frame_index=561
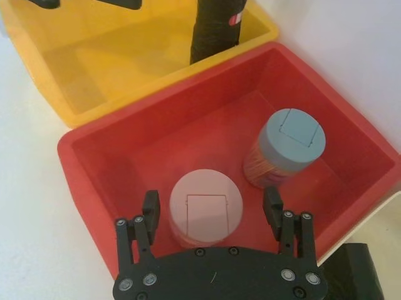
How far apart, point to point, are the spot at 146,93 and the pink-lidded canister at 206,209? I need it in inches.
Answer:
around 4.5 inches
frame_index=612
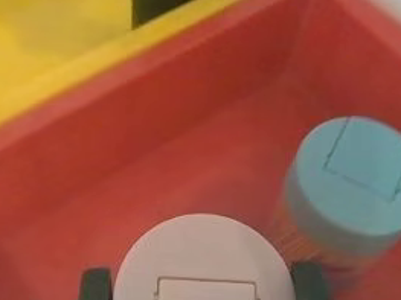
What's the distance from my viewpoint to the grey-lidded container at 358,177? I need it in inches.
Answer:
around 8.5 inches
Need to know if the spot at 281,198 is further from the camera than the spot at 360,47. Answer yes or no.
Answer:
no
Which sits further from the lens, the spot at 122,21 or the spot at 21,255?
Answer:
the spot at 122,21
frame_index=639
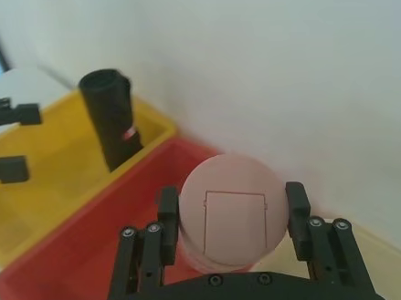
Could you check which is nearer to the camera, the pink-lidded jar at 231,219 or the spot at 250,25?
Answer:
the pink-lidded jar at 231,219
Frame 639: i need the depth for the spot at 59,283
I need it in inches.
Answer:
around 15.3 inches
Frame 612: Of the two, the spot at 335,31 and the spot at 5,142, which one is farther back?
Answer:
the spot at 335,31
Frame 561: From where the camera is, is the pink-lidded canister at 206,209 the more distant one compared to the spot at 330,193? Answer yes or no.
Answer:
no
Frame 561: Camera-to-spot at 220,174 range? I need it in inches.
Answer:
around 6.8 inches
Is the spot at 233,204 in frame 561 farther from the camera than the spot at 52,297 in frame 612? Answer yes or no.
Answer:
no
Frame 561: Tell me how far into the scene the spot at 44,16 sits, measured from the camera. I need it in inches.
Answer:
around 10.7 inches
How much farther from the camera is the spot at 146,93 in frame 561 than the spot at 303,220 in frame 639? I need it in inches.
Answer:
2.2 inches
